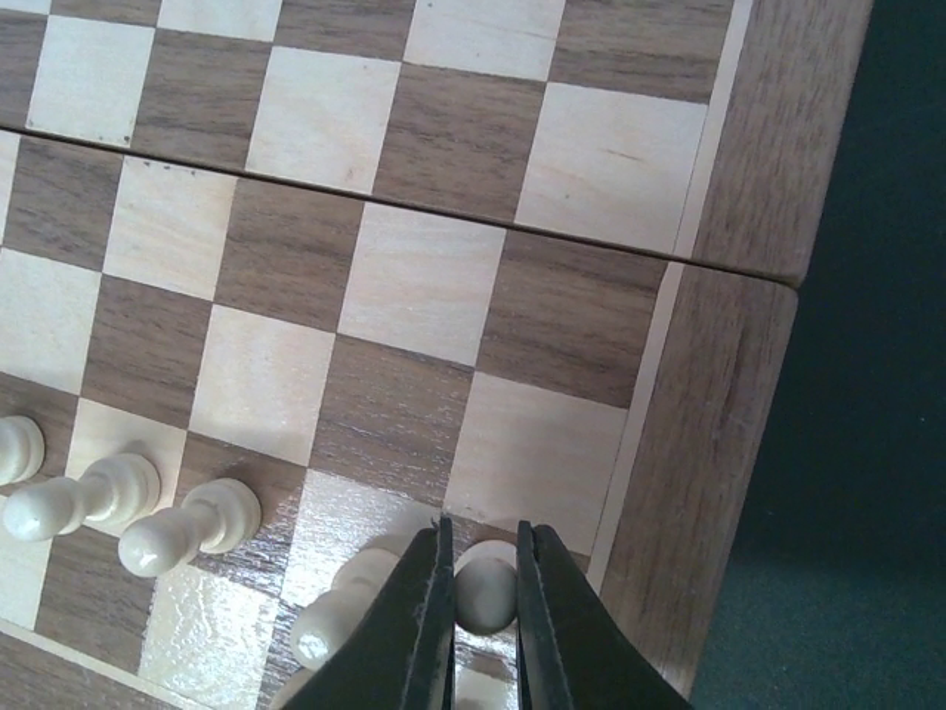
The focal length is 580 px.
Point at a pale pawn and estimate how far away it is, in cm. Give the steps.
Location: (218, 516)
Edges: (118, 550), (258, 503)
Apparent size = √((258 - 118)² + (550 - 503)²) = 148 px
Real size ≈ 2.9 cm
Distance = focal length · real size / apparent size = 580 · 2.9 / 148 = 11.4 cm
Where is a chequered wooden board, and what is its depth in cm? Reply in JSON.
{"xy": [566, 117], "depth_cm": 11.2}
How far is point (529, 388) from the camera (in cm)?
11.3
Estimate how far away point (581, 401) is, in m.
0.111
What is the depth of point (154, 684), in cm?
13.3
